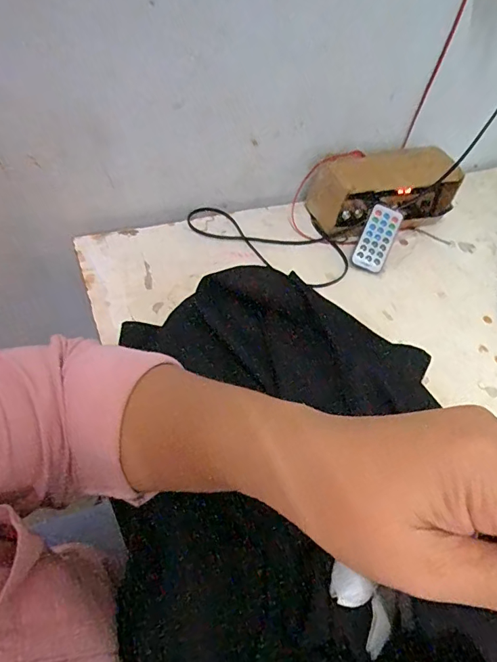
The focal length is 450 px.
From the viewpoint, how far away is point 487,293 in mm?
554

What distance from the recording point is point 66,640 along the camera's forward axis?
230mm

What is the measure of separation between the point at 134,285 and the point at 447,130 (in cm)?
47.9

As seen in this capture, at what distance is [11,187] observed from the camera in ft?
1.511

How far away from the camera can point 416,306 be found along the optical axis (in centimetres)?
52.7

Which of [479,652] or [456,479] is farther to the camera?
[479,652]

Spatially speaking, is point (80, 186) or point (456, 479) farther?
point (80, 186)

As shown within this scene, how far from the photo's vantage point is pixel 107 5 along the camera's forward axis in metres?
0.361

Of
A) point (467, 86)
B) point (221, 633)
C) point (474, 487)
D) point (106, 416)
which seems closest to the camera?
point (474, 487)

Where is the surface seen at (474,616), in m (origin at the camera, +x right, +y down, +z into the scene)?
(0.134, 0.168, 0.265)

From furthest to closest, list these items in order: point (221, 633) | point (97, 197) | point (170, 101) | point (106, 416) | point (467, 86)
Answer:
point (467, 86) → point (97, 197) → point (170, 101) → point (221, 633) → point (106, 416)

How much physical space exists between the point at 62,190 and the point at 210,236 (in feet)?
0.562

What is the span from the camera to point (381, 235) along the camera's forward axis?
0.552 m

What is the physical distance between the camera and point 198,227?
55.9 centimetres

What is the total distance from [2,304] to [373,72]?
520 mm

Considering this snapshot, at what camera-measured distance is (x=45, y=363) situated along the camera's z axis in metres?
0.289

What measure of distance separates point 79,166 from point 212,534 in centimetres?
38.8

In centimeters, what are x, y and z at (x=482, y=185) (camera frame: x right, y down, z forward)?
(36.0, -22.4, 69.2)

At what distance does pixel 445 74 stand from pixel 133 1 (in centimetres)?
39.1

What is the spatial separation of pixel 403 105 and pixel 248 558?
0.549 metres

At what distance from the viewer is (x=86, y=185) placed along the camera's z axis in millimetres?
498

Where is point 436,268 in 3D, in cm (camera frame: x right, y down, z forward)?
(24.0, -8.0, 57.4)

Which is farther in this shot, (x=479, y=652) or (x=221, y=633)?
(x=221, y=633)
